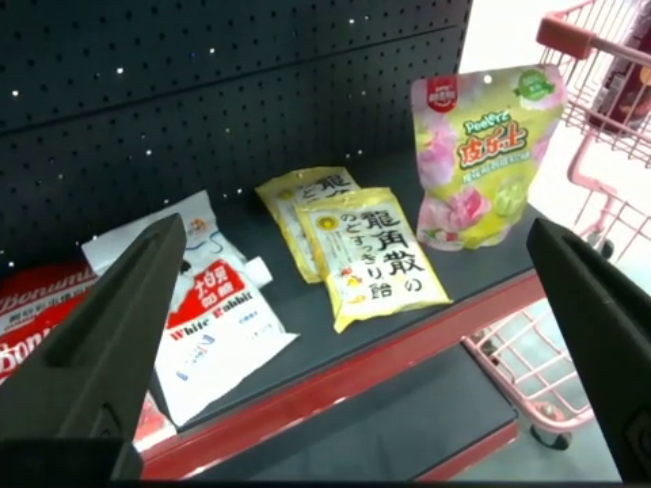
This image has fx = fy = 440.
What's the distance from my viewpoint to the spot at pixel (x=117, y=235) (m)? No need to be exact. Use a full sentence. The range from the camera to the spot at pixel (x=117, y=235) is 0.47 meters.
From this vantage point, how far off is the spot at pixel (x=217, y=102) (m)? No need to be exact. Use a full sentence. The camera is separated from the spot at pixel (x=217, y=102) by 0.53 meters.
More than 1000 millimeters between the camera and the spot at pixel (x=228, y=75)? Nope
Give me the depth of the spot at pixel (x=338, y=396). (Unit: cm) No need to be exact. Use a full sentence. In this image, the depth of the spot at pixel (x=338, y=396) is roughly 45 centimeters.
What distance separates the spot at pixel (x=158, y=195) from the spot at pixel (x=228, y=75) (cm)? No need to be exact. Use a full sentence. The spot at pixel (x=228, y=75) lies at a distance from the spot at pixel (x=158, y=195) of about 18 centimeters.
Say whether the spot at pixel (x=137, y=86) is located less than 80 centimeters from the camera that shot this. Yep
